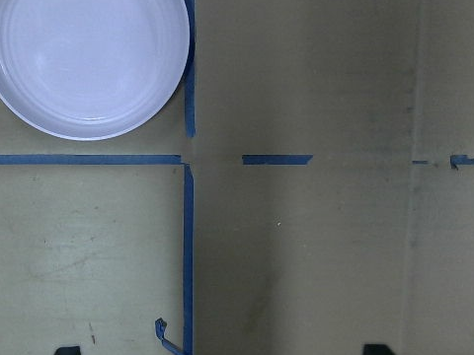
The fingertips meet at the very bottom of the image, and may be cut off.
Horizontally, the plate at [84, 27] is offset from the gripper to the left.
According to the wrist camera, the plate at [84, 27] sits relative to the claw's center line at 18.4 cm up.
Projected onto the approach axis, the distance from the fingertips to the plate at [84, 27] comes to 31.5 cm.
